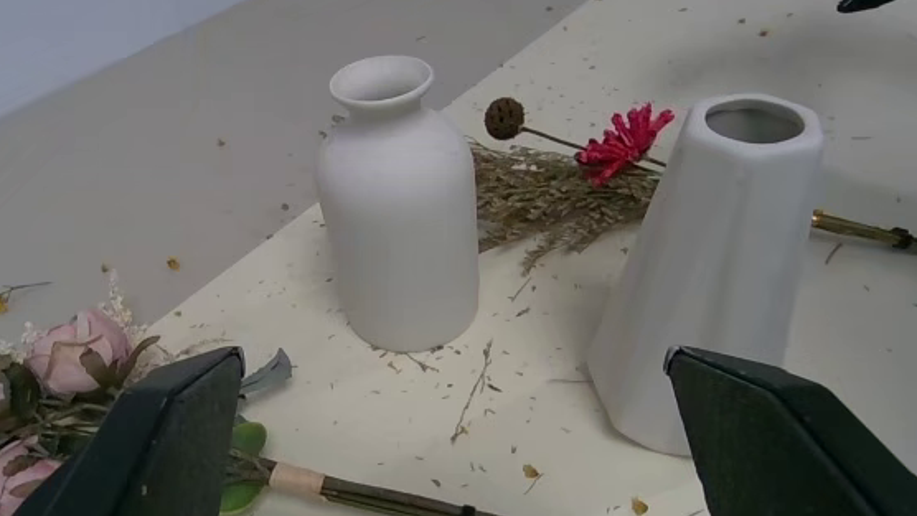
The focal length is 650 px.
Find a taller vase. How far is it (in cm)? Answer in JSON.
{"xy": [711, 272], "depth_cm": 21.8}
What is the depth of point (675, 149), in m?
0.215
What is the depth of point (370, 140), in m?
0.270
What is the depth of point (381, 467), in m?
0.297
